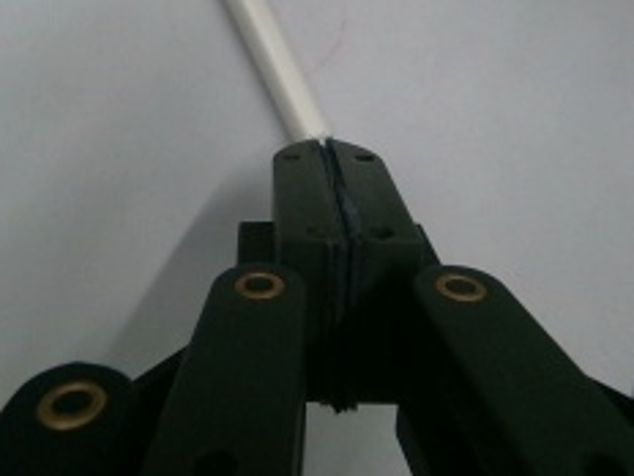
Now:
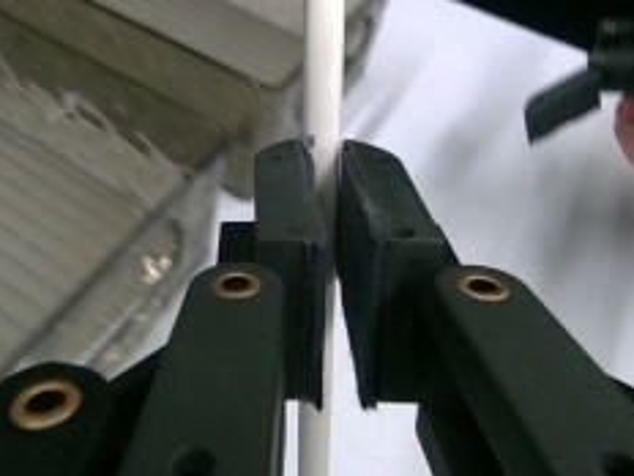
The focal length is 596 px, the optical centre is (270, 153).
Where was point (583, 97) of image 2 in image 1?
out of view
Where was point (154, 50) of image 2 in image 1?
out of view
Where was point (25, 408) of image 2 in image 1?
on the gripper
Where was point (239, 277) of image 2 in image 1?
on the gripper
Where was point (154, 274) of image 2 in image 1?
out of view
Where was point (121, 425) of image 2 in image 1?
on the gripper
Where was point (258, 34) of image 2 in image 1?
out of view
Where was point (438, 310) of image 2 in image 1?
on the gripper
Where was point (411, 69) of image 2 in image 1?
out of view
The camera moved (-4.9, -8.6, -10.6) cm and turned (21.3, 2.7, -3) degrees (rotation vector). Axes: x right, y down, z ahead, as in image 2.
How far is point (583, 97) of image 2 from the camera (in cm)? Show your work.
Match in image 1: out of view, so can't triangulate
Depth by eye: about 28.0 cm
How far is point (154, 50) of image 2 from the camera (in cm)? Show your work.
Match in image 1: out of view, so can't triangulate
Depth by eye: about 27.1 cm
